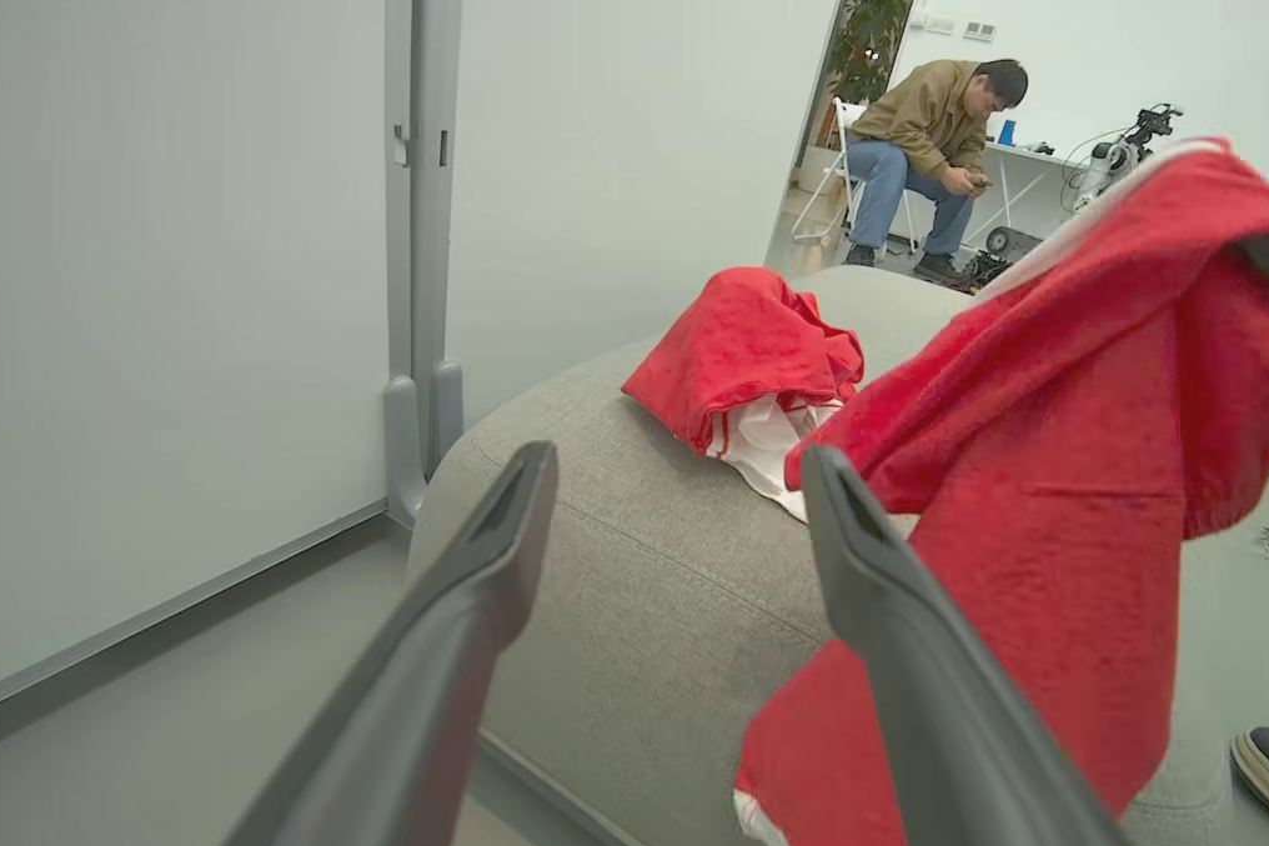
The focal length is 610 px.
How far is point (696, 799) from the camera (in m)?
0.371
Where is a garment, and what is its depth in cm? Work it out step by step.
Position in the image: (918, 116)
Opposite edges: (852, 131), (968, 115)
Size in the image = √((968 - 852)² + (131 - 115)²) = 117 px
Actual size ≈ 50.1 cm
Depth = focal length · actual size / size in the image = 610 · 50.1 / 117 = 261.2 cm
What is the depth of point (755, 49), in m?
1.052
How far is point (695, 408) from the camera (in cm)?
38.1
